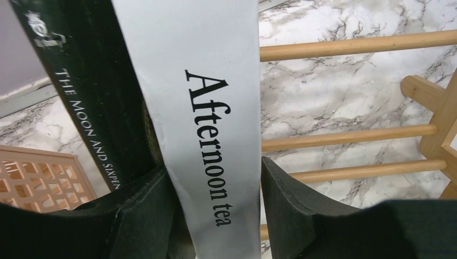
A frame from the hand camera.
Query: To set a block down between the black book near (71, 29) and the white book near (192, 38) in the image, which side of the white book near (192, 38) should it go on, right or left?
Result: left
Query: If a visual-servo error is the black book near (71, 29)'s pixel position minus the white book near (192, 38)'s, does the x part of that error point left or right?
Result: left
